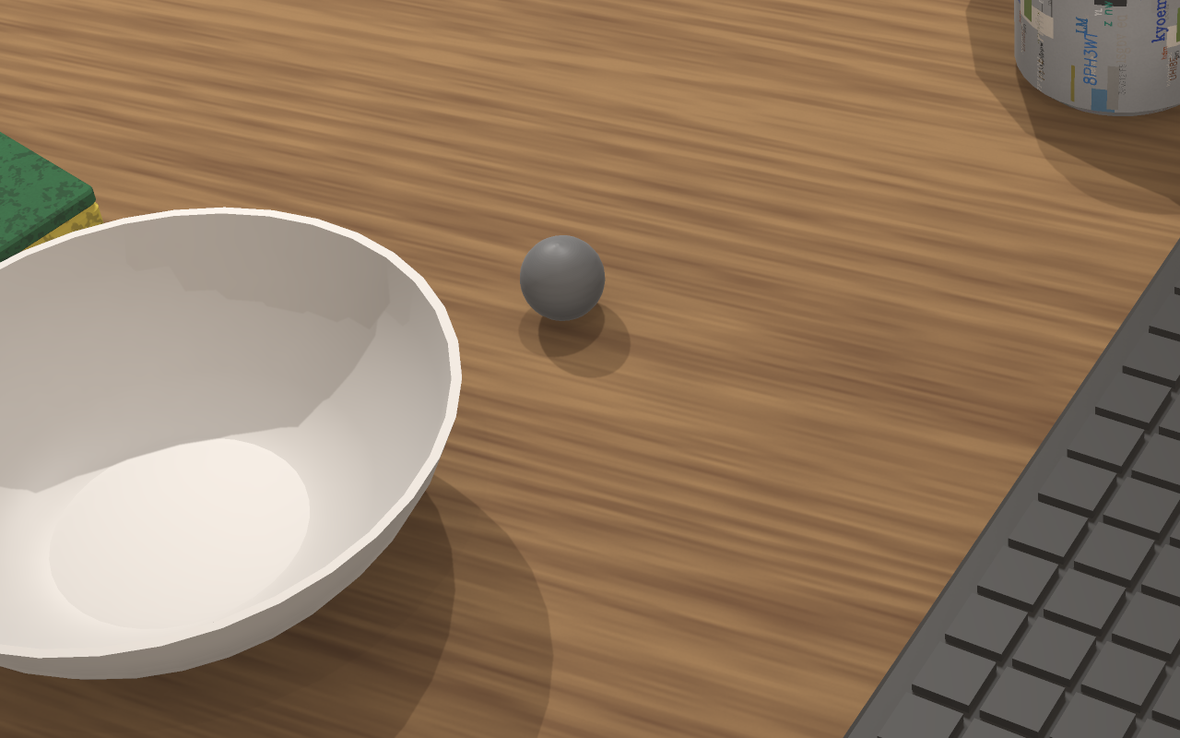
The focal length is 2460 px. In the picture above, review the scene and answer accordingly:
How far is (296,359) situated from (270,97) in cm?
16.8

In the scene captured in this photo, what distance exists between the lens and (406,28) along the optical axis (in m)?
0.910

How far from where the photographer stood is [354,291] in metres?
0.739

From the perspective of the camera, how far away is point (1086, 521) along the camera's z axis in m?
0.663

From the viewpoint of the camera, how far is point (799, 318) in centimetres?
76.3

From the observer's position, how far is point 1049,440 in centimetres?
69.1

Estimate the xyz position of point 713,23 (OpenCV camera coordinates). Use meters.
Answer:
(0.044, -0.125, 0.888)

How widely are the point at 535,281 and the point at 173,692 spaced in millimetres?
172

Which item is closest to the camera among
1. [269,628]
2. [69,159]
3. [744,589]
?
[269,628]

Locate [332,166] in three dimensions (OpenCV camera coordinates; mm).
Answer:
(-89, -70, 851)

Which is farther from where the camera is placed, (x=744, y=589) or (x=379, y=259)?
(x=379, y=259)

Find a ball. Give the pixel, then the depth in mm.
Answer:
(562, 278), 757 mm

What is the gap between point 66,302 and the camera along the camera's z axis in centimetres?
75.5

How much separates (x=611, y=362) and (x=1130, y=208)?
0.174 meters

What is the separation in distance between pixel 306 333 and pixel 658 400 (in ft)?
0.359

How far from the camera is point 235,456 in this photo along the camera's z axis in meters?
0.741

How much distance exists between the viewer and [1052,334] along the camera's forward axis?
0.744m

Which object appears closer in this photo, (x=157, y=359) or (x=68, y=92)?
(x=157, y=359)
